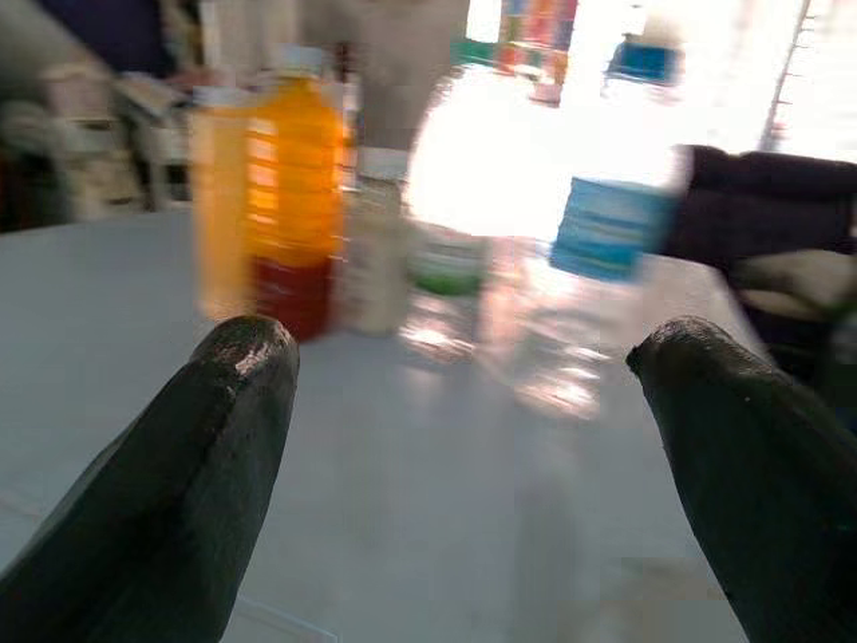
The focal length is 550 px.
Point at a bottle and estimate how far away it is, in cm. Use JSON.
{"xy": [296, 126], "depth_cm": 35.6}
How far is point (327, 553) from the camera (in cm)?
22.3
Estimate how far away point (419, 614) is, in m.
0.20
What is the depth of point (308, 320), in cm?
39.7
